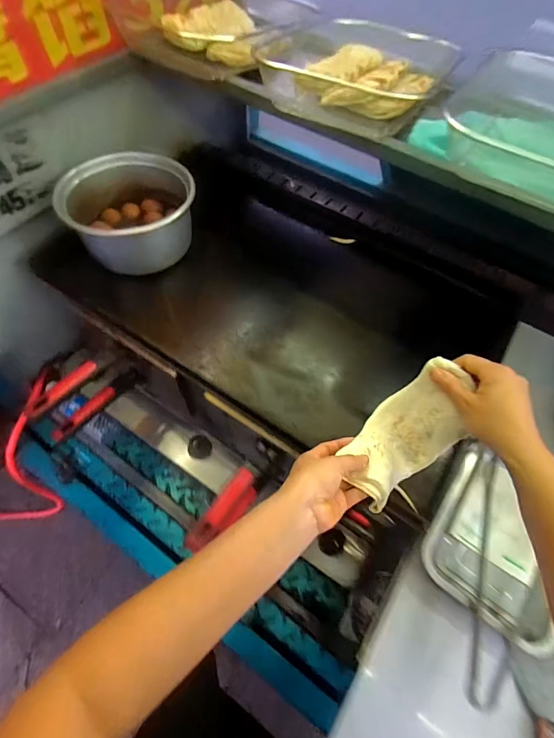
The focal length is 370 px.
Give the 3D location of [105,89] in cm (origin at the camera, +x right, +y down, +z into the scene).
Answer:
(-32.8, -53.4, 71.0)

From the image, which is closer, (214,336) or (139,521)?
(214,336)

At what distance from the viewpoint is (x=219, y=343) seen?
2.264ft

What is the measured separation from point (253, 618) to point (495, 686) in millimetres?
431

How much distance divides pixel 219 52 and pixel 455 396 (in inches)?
28.74

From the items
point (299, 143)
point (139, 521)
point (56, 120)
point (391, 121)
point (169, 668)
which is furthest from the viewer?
point (299, 143)

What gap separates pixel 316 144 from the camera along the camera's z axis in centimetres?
105.5

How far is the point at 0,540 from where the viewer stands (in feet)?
4.242

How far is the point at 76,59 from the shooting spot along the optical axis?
2.090ft

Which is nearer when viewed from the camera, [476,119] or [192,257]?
[476,119]

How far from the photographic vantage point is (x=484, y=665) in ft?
1.464

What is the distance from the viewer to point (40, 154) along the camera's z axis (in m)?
0.676

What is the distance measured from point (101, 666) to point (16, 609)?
1344 millimetres

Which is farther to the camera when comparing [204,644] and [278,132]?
[278,132]

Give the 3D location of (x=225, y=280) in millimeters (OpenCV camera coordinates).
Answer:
(-110, -189, 791)

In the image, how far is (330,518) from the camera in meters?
0.362

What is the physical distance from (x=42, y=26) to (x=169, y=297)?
1.486 ft

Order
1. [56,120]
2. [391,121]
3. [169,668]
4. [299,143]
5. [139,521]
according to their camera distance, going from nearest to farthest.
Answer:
[169,668] < [391,121] < [56,120] < [139,521] < [299,143]

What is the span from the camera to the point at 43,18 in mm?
572

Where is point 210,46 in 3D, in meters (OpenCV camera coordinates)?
(-0.120, -0.584, 0.671)

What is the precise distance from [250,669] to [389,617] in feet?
1.147

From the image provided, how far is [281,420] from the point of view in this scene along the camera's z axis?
0.601 m

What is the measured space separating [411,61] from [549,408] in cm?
67.6
